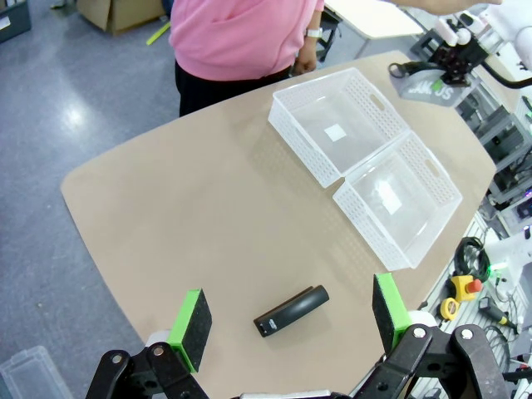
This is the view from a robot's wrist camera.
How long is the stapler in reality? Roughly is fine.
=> 12 cm.
